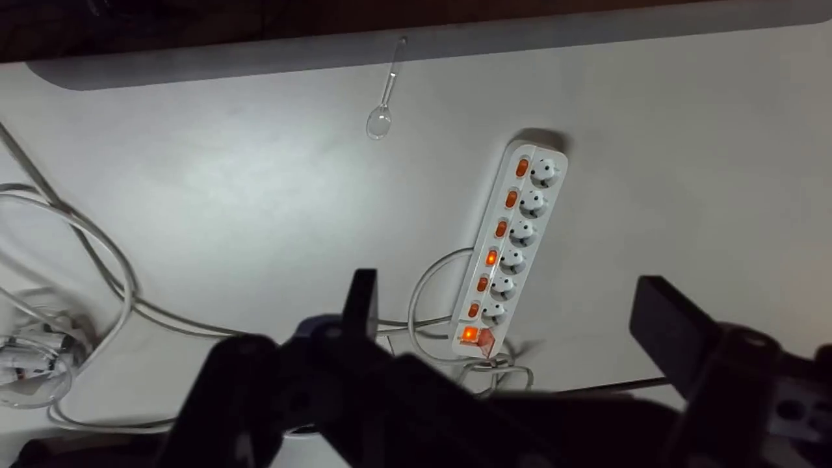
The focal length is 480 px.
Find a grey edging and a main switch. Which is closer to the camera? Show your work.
Grey edging: at (260, 58), depth ≈ 54.4 cm
Main switch: at (470, 335), depth ≈ 69.1 cm
Comparison: 54.4 < 69.1
Closer: grey edging
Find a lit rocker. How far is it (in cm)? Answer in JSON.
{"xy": [491, 257], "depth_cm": 63.8}
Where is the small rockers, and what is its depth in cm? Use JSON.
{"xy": [511, 199], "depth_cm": 60.7}
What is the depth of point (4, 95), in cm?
52.8
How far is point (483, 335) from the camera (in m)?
0.688
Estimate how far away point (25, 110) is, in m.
0.537
